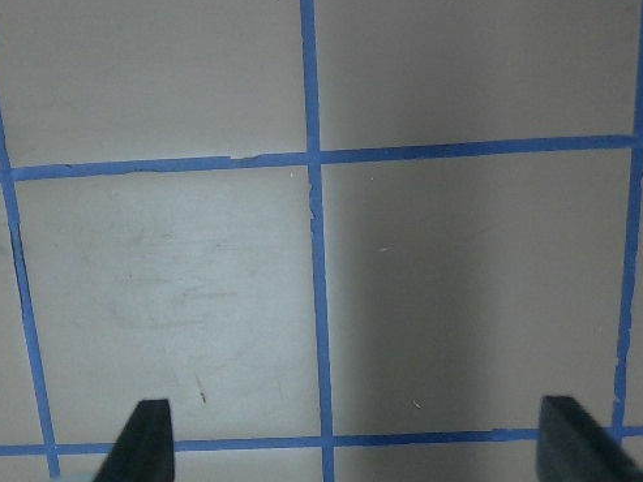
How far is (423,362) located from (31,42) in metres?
0.389

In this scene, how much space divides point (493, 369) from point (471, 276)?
81 millimetres

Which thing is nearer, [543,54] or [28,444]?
[543,54]

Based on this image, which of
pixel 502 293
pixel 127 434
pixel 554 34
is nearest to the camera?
pixel 127 434

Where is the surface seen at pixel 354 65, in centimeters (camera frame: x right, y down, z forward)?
(2.4, -12.8, 45.1)

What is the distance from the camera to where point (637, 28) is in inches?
17.42

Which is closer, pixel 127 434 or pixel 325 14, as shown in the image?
pixel 127 434

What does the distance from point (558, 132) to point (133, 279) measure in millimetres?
346

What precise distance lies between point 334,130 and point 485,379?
0.235 m

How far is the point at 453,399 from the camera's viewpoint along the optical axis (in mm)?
502

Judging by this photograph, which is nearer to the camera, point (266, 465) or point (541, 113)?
point (541, 113)

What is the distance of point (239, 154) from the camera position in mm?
466

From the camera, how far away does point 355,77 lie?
17.83 inches

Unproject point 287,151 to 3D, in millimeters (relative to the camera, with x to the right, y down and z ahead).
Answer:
(-26, -68, 464)

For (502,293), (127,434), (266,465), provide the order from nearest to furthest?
(127,434) → (502,293) → (266,465)

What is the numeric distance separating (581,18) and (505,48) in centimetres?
5.6

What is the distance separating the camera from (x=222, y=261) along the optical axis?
482 millimetres

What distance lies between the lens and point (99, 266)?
0.485 m

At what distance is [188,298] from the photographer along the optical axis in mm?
489

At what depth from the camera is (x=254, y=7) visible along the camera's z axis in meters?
0.444

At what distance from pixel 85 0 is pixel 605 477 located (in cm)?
45.8

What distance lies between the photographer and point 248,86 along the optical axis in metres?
0.456

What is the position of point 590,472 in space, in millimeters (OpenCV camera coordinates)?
(51, 44, 116)
